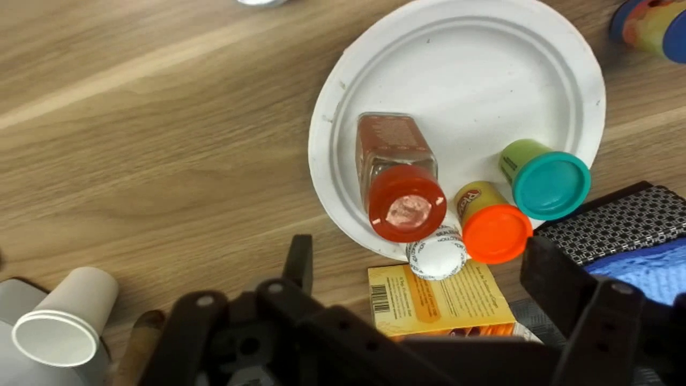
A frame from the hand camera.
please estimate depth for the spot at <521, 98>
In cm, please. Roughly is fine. 29
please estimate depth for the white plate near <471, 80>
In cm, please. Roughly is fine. 29
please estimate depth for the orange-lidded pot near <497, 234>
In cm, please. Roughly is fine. 29
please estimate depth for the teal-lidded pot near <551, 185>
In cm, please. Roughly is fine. 28
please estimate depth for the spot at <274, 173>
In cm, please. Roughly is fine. 32
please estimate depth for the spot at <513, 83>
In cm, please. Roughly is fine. 29
